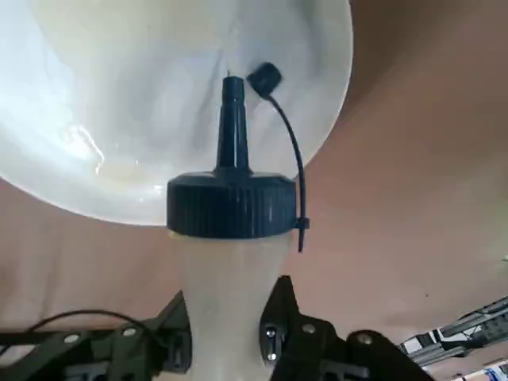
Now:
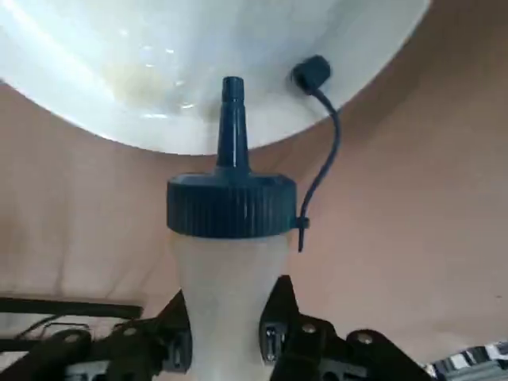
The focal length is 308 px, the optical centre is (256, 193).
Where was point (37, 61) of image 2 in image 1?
[46, 168]
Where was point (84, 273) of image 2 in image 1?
[68, 305]
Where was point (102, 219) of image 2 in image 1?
[87, 263]
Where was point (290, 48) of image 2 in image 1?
hidden
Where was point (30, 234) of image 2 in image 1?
[21, 279]
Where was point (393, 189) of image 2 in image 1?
[328, 226]
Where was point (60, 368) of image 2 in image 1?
on the gripper
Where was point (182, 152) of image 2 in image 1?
[158, 220]
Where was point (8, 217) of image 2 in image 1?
[2, 268]
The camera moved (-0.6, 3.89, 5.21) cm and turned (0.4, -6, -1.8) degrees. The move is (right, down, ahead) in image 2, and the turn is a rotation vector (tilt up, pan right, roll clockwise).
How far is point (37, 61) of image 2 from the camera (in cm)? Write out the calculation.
In image 1: (46, 168)
Lens distortion: small
With the camera's turn undone = (46, 168) rotated by (-0.4, 6, 1.8) degrees = (91, 166)
Parallax in y = 166 - 61 = 105 px
Pixels from centre = 166 - 193 = -27 px
Depth = (focal length * move down - pixels from centre * move ahead) / parallax = (308 * 3.89 - (-27) * 5.21) / 105 = (1198.12 - (-140.67)) / 105 = 1338.79 / 105 = 12.8 cm
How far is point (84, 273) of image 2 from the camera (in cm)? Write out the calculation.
In image 1: (68, 305)
Lens distortion: small
With the camera's turn undone = (68, 305) rotated by (-0.4, 6, 1.8) degrees = (106, 296)
Parallax in y = 296 - 273 = 23 px
Pixels from centre = 296 - 193 = 103 px
Depth = (focal length * move down - pixels from centre * move ahead) / parallax = (308 * 3.89 - 103 * 5.21) / 23 = (1198.12 - 536.63) / 23 = 661.49 / 23 = 28.8 cm
